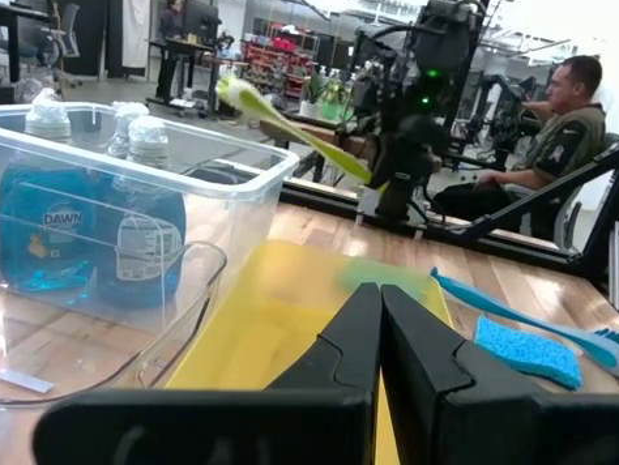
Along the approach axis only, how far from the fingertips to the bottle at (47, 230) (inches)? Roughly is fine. 9 inches.
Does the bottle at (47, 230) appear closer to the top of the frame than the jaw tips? Yes.
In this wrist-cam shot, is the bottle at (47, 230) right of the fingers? No.
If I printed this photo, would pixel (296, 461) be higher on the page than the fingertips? No.
